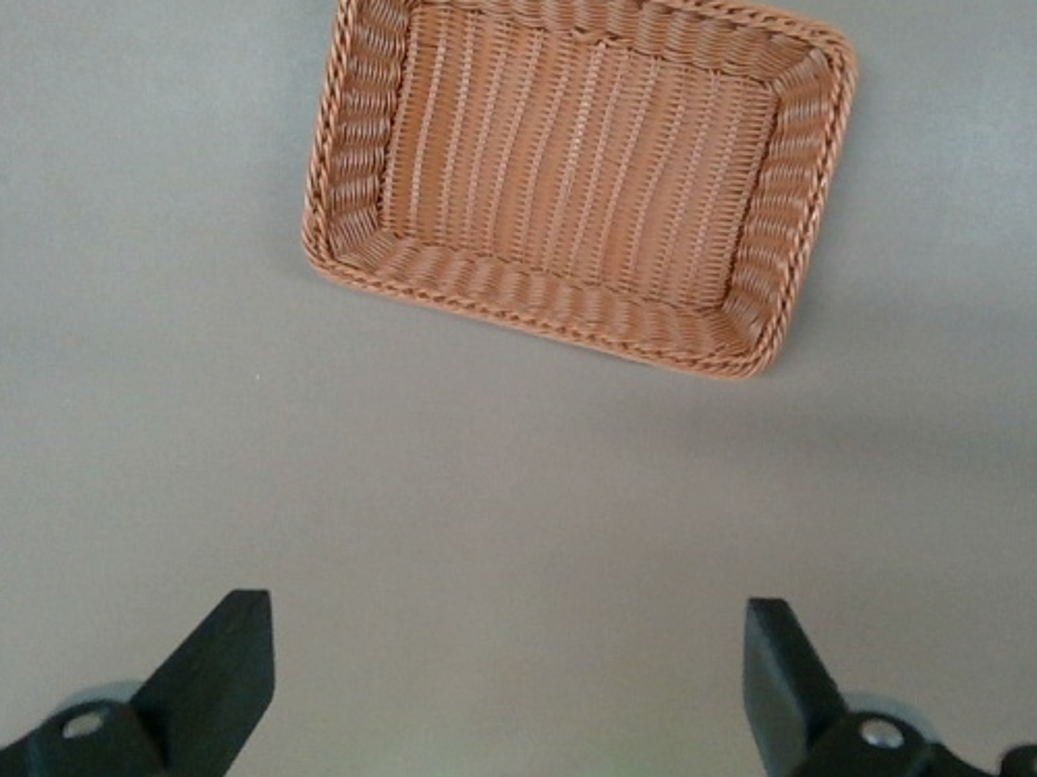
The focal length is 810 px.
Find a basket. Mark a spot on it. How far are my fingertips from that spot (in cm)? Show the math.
Where the fingertips would meet: at (509, 642), depth ≈ 16.4 cm
Basket: at (575, 152), depth ≈ 59.8 cm
Ahead = object depth - fingertip depth = 59.8 - 16.4 = 43.4 cm
Right of the fingertips ≈ 2.2 cm
Down from the fingertips ≈ -20.1 cm
Distance = √(ahead² + right² + down²) = √(43.4² + 2.2² + (-20.1)²) = 47.9 cm
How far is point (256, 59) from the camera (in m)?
0.600
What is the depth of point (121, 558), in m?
0.684
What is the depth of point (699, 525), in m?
0.656
